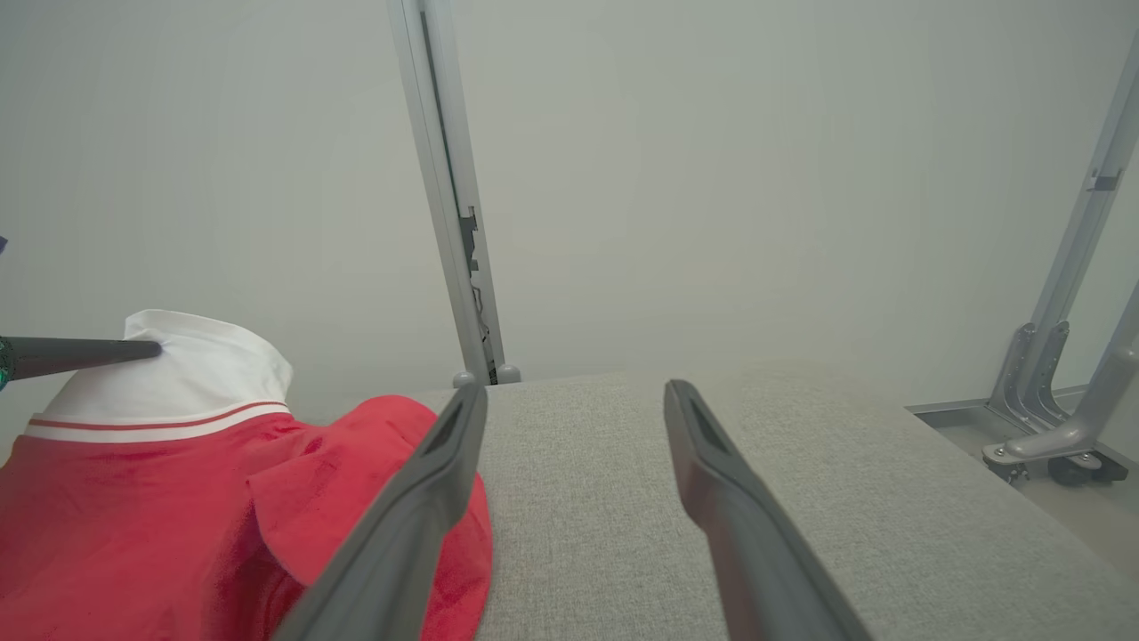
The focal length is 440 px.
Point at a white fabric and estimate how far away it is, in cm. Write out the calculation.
Position in the image: (219, 370)
Opposite edges: (151, 309), (161, 423)
Size in pixels = √((161 − 151)² + (423 − 309)²) = 114 px
True size ≈ 7.9 cm
Depth = focal length × true size ÷ size in pixels = 440 × 7.9 ÷ 114 = 30.5 cm
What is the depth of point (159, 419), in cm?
28.0
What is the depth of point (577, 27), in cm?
55.8
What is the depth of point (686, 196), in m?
0.65
